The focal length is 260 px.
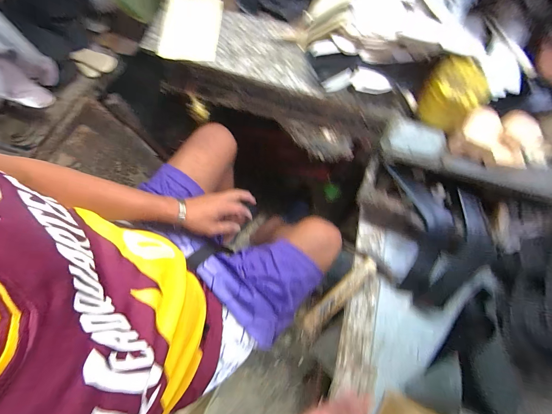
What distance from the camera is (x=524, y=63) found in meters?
0.473

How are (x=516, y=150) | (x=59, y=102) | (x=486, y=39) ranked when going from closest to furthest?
(x=516, y=150) → (x=486, y=39) → (x=59, y=102)

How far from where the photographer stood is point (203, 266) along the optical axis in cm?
52.9

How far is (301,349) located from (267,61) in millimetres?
933

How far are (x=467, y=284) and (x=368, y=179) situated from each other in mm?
295

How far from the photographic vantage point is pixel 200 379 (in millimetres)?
468

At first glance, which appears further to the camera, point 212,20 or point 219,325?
point 212,20

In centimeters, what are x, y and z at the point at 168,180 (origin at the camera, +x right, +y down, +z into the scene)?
(-24.0, -5.9, 57.6)

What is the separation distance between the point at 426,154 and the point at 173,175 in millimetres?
531

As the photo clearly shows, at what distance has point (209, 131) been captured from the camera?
0.626 m

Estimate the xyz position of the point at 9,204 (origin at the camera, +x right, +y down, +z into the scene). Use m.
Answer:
(-0.221, -0.002, 0.214)

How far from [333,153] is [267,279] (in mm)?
318

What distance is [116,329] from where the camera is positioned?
25.7 cm

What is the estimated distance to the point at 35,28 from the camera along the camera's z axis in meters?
0.623

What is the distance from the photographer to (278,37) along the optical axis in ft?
1.835

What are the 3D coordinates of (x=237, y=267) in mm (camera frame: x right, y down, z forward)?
(-80, 127, 538)

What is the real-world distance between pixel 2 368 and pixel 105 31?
879 millimetres

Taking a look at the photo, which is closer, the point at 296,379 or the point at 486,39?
the point at 486,39

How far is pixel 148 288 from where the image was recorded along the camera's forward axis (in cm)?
32.4

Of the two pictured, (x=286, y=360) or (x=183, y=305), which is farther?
(x=286, y=360)

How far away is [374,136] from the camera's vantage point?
0.583m

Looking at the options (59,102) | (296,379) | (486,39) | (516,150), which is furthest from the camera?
(296,379)

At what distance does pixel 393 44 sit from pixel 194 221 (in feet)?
1.596
